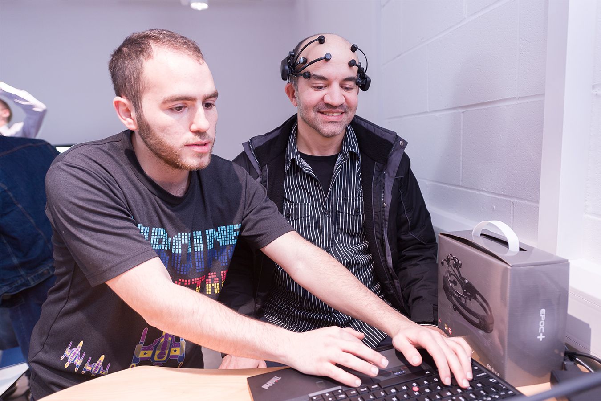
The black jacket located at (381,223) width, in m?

0.50 m

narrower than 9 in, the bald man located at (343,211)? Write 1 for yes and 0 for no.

0

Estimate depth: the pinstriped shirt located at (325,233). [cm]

127 cm

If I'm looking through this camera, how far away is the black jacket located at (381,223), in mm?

1264 mm

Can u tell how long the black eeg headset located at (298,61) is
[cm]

20 cm

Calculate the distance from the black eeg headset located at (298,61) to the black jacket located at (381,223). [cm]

42 cm

